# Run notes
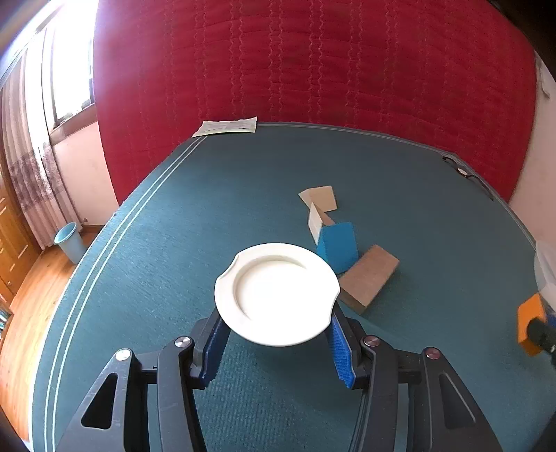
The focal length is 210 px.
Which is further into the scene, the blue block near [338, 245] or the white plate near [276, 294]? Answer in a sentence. Between the blue block near [338, 245] and the white plate near [276, 294], the one lying at greater depth is the blue block.
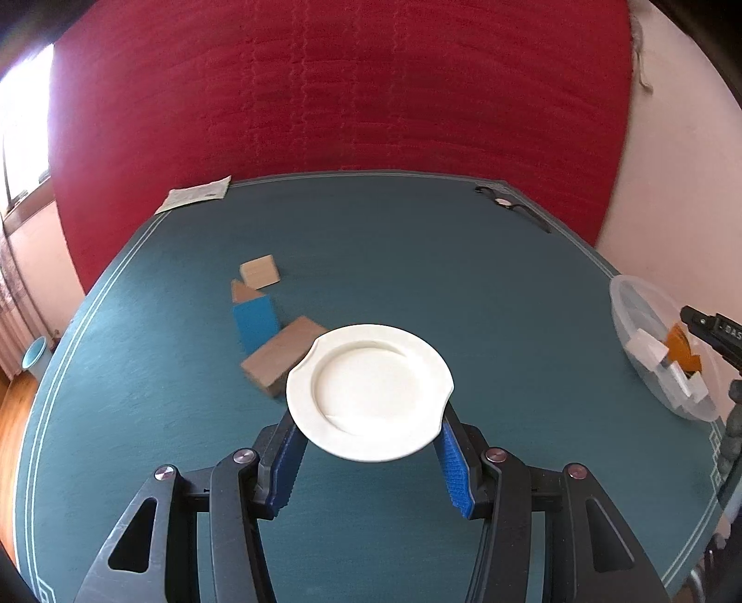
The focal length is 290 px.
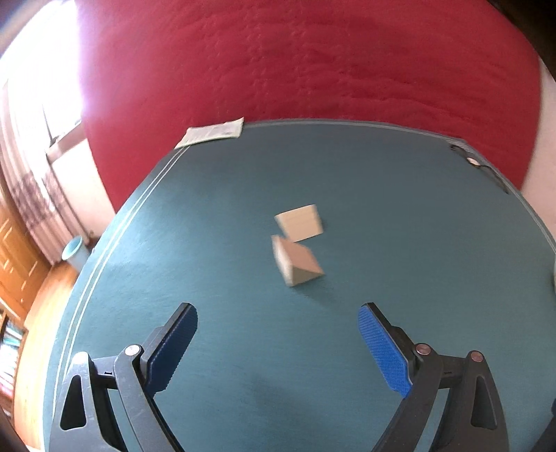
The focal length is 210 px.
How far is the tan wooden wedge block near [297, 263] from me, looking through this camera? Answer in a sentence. Looking through the camera, the tan wooden wedge block near [297, 263] is about 14.6 cm away.
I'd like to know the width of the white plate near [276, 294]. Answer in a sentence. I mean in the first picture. Width-wise, the white plate near [276, 294] comes in at 6.2 cm.
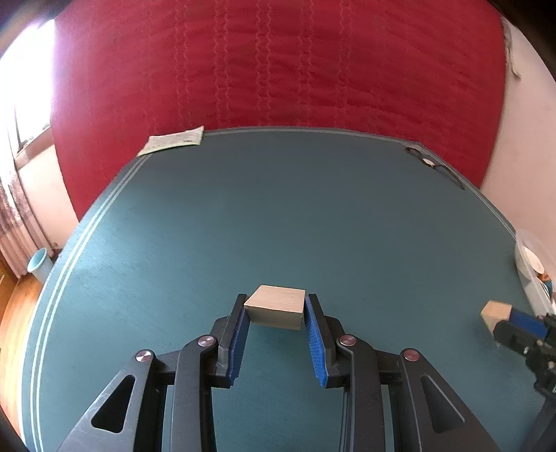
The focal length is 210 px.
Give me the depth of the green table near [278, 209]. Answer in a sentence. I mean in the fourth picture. The camera depth at the green table near [278, 209] is 23.4 cm.
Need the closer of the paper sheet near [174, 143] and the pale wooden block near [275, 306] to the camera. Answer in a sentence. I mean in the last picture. Of the paper sheet near [174, 143] and the pale wooden block near [275, 306], the one in front from the camera's view is the pale wooden block.
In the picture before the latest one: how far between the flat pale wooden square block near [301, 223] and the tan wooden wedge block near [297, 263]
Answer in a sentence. Going straight from the flat pale wooden square block near [301, 223] to the tan wooden wedge block near [297, 263] covers 5.3 cm.
